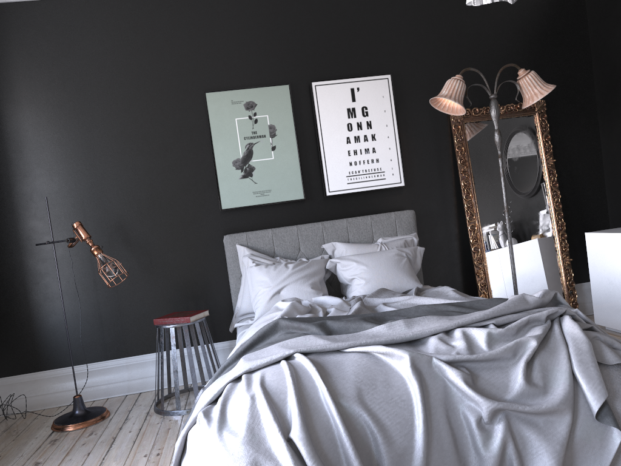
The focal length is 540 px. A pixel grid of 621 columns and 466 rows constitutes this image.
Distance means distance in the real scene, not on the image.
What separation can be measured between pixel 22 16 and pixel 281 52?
2240 mm

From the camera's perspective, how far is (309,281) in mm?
4321

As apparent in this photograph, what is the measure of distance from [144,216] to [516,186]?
3.53 meters

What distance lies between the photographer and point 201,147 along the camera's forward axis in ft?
16.0

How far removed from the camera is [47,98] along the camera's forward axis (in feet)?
15.4

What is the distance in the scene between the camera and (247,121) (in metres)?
4.88

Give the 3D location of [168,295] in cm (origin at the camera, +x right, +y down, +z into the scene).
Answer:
(-128, 47, 487)

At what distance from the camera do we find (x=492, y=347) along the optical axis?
2.56 m

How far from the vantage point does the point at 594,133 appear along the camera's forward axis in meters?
5.42

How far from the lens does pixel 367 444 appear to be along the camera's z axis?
7.39 ft

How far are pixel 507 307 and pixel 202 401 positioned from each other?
5.37 feet

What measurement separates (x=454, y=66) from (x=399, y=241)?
182cm

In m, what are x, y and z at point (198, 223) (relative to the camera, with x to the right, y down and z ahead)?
(-1.02, -0.18, 4.89)

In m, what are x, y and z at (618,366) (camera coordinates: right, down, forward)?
(1.43, 0.57, 2.50)

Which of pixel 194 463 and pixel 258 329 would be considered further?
pixel 258 329

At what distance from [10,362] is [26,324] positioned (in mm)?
355

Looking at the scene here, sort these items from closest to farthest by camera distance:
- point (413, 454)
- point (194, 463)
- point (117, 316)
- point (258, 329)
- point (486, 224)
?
point (413, 454), point (194, 463), point (258, 329), point (117, 316), point (486, 224)

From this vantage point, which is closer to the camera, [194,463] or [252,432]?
[252,432]

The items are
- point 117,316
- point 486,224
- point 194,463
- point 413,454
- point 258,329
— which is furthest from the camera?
point 486,224

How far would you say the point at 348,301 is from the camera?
12.4ft

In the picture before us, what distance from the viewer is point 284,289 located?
4265 mm

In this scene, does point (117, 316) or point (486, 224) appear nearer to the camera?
point (117, 316)

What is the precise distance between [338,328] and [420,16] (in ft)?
11.7
